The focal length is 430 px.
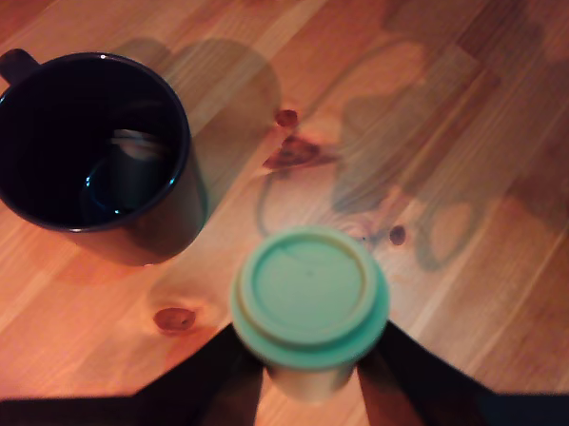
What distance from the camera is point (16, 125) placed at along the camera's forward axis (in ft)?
0.62

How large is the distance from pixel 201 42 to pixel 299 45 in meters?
0.07

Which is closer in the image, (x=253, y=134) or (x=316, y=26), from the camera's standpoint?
(x=253, y=134)

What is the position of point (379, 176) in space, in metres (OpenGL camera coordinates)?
(0.064, 0.025, -0.293)

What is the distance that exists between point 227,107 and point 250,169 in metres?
0.05

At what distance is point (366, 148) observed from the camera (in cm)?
29.8

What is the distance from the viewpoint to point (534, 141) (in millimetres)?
312

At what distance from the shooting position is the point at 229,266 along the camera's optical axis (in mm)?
268

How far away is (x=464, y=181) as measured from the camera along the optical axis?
29.9 centimetres

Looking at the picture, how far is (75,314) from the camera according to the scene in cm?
25.3

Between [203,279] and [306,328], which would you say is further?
[203,279]

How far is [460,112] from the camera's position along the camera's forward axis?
1.024 feet

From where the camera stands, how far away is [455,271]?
282mm

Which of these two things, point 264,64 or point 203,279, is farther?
point 264,64

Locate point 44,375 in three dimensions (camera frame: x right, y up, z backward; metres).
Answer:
(-0.134, -0.091, -0.243)

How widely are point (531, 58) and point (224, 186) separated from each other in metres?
0.25

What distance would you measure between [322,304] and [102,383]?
208 millimetres

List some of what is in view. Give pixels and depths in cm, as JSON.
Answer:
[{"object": "cup", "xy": [85, 142], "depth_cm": 23.9}, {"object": "wooden table", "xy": [459, 127], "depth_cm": 30.9}]
